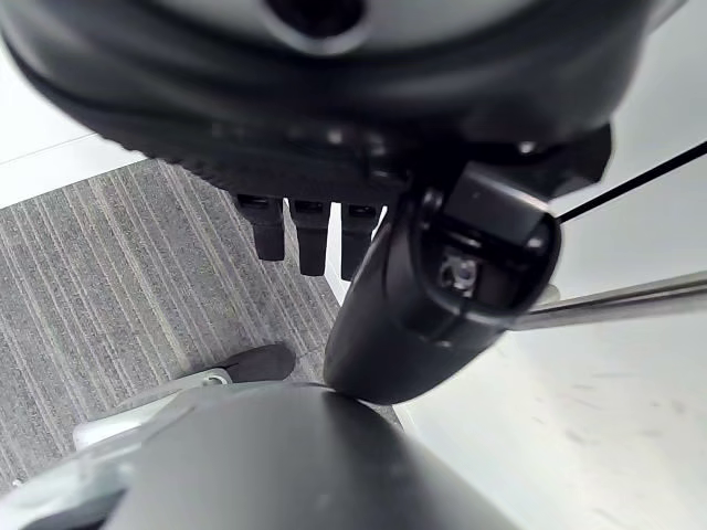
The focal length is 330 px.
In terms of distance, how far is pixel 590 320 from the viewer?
0.335 ft

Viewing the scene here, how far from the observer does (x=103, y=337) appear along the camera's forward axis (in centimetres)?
54.7

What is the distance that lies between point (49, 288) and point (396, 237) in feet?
2.329

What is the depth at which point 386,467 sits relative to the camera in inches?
2.80

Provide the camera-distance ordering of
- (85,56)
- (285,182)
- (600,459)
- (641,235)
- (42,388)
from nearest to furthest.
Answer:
(85,56) < (285,182) < (641,235) < (600,459) < (42,388)

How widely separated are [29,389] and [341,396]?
0.688m

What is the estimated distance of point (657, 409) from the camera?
0.397 ft

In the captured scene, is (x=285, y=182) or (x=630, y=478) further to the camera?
(x=630, y=478)

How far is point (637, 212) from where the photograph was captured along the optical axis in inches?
4.34

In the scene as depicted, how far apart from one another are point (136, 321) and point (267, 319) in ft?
0.694

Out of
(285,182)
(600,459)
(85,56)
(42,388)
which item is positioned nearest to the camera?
(85,56)

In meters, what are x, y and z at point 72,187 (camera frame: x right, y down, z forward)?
(-0.504, -0.154, 0.566)

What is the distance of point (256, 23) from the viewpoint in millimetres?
40

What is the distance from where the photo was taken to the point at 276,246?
0.146 meters

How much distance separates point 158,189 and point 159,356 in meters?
0.293

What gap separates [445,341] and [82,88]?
69 mm

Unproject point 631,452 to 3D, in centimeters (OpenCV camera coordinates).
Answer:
(11.5, 7.6, 14.4)

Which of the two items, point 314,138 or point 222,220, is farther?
point 222,220

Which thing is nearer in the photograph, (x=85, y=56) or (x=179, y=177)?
(x=85, y=56)

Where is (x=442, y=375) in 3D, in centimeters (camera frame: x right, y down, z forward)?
(1.7, 2.2, 7.4)

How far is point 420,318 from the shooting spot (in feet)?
0.201

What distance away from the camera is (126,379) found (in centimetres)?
54.5
